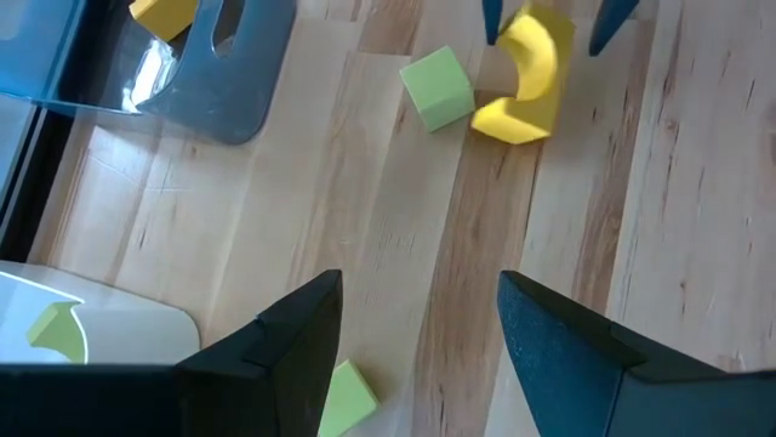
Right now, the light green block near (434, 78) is 14cm from the gripper tips.
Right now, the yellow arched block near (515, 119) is 12cm from the gripper tips.
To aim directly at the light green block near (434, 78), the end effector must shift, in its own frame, up.
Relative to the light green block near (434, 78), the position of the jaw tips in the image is lower.
